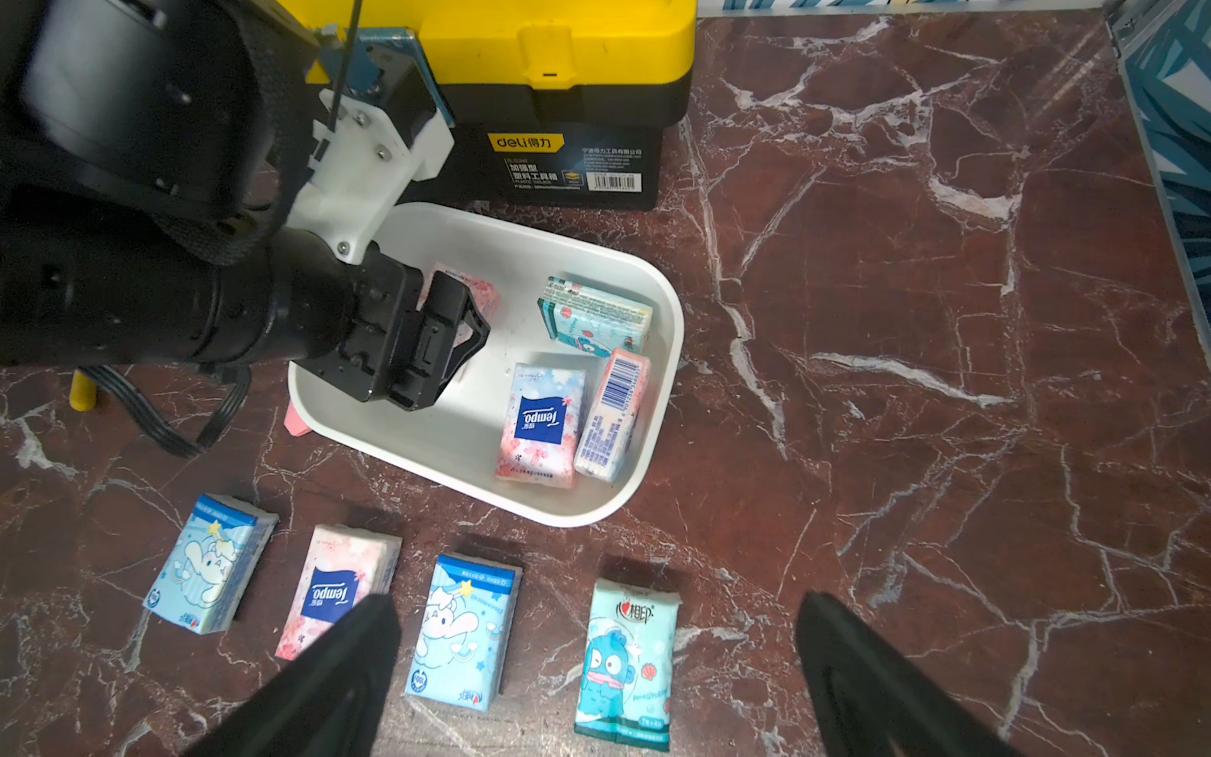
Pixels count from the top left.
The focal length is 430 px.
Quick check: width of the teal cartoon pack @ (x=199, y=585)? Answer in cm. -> Just about 5.3 centimetres.
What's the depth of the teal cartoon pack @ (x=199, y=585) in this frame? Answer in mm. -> It's roughly 284 millimetres from the lens.
